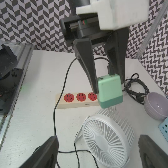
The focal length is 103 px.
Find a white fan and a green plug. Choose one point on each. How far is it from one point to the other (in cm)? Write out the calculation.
White fan: pixel (105, 141), depth ≈ 24.1 cm
Green plug: pixel (109, 93), depth ≈ 15.8 cm
Gap in the image plane ≈ 11.5 cm
Depth gap = 24.1 - 15.8 = 8.3 cm
Distance = sqrt(gap in the image plane^2 + depth gap^2) = sqrt(11.5^2 + 8.3^2) = 14.2 cm
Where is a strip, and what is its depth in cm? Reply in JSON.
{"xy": [78, 104], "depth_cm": 38.8}
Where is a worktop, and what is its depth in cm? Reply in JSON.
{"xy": [39, 82], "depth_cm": 43.4}
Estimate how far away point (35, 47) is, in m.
0.63
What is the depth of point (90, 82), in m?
0.15
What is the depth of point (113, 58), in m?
0.16
